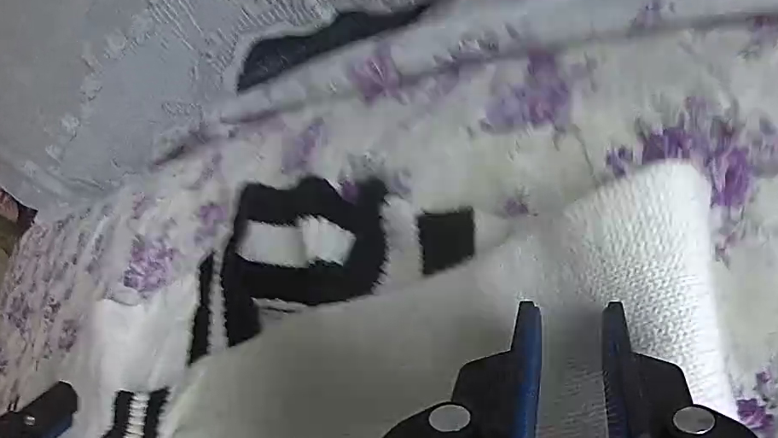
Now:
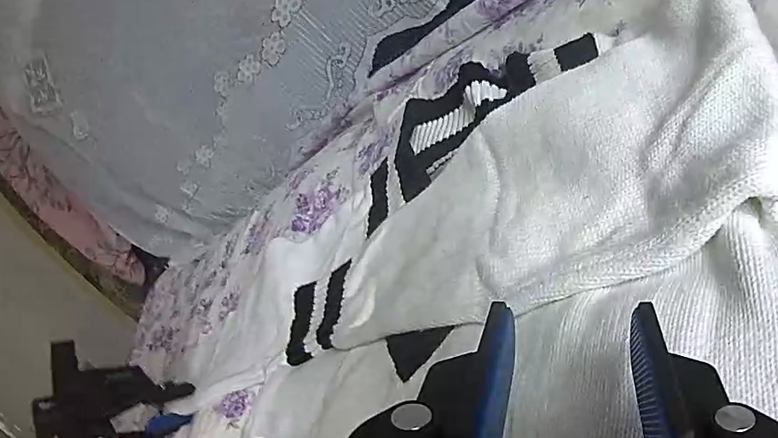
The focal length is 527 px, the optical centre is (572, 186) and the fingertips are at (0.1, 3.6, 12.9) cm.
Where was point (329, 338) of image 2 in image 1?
out of view
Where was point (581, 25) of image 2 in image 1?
[467, 174]
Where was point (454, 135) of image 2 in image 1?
[286, 270]
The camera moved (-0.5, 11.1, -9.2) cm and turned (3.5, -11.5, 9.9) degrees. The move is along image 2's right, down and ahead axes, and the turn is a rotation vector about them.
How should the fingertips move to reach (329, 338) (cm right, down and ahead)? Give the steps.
Match in image 1: out of view, so can't triangulate
Depth ≈ 28.8 cm
Right of the camera ≈ -14.9 cm
Down from the camera ≈ 9.3 cm
Offset = (right, down, depth) − fingertips = (-14.9, 9.3, 28.8) − (0.1, 3.6, 12.9) = (-15.0, 5.7, 15.9) cm
Between the fingers? no
